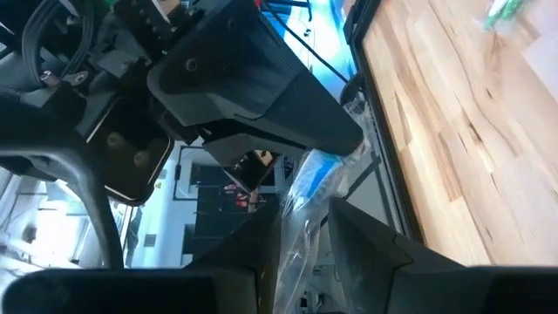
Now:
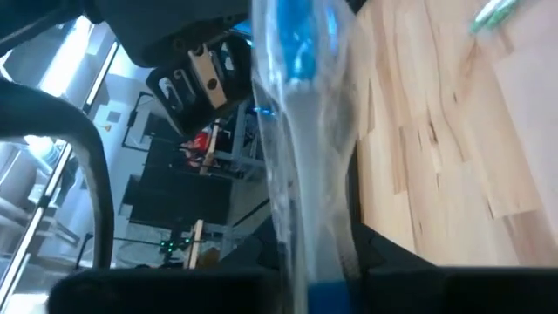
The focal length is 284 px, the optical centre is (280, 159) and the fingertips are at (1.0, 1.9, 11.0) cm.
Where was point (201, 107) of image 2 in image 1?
[254, 164]
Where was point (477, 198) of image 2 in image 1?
[542, 191]
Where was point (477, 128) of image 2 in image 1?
[523, 120]
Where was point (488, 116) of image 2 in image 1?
[532, 105]
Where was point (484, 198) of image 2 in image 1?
[550, 189]
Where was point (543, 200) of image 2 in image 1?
out of view
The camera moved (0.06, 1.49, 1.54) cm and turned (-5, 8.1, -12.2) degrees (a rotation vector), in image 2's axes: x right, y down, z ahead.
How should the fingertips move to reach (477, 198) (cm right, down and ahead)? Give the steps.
Same point in image 1: (542, 191)
Lens distortion: small, but the point shifts too little to triangulate reliably
Depth by eye ≈ 26.7 cm
Right of the camera ≈ 18.8 cm
Down from the camera ≈ 3.7 cm
Offset = (right, down, depth) - fingertips = (18.8, 3.7, 26.7) - (1.0, 1.9, 11.0) = (17.8, 1.8, 15.7) cm
Between the fingers? no
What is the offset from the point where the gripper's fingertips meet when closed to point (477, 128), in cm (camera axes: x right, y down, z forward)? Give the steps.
Same point in image 1: (523, 120)
Lens distortion: small
Without the rotation = (523, 120) rotated by (5, -8.1, 12.2) degrees = (467, 144)
Disparity in y = 144 - 128 = 16 px
Pixels from centre = 144 - 159 = -15 px
Depth = (focal length × move down - pixels from centre × move ahead) / disparity = (284 × 1.49 - (-15) × 1.54) / 16 = (423.16 - (-23.1)) / 16 = 446.26 / 16 = 27.9 cm
Right of the camera ≈ 19.6 cm
Down from the camera ≈ -3.1 cm
Offset = (right, down, depth) - fingertips = (19.6, -3.1, 27.9) - (1.0, 1.9, 11.0) = (18.6, -5.0, 16.9) cm
Between the fingers? no
